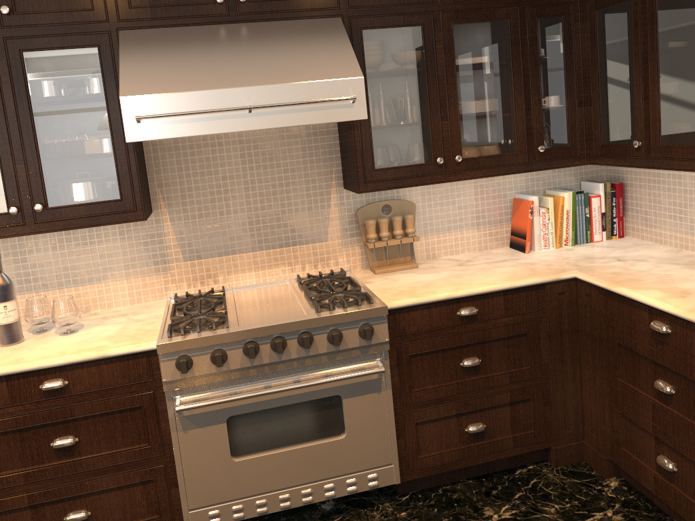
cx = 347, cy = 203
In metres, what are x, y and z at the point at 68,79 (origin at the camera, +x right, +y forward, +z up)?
(-1.13, 2.42, 0.51)

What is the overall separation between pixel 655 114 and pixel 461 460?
172cm

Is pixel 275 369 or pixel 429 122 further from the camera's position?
pixel 429 122

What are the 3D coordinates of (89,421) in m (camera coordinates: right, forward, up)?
(-0.99, 2.29, -0.83)

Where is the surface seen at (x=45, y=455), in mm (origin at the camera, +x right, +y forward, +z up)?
(-1143, 2270, -954)

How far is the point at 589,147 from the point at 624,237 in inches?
23.4

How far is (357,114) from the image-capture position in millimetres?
2399

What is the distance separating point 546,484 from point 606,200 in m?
1.46

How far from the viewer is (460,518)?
248 cm

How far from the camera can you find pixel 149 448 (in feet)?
7.70

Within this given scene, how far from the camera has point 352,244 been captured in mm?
3075

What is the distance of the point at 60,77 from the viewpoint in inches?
95.1

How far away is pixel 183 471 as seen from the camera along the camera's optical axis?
7.77ft

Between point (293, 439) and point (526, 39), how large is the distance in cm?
209

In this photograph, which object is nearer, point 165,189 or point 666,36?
point 666,36

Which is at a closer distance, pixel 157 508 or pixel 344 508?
pixel 157 508

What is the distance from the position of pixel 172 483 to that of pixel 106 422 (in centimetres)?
36

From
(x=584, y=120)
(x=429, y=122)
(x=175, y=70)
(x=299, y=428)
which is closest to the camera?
(x=175, y=70)

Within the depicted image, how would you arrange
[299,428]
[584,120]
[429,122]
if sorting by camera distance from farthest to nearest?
[584,120] → [429,122] → [299,428]

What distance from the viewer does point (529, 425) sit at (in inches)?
108

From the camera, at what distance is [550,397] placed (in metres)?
2.74

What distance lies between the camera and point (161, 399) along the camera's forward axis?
7.67 feet

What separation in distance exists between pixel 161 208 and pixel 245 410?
1031 millimetres
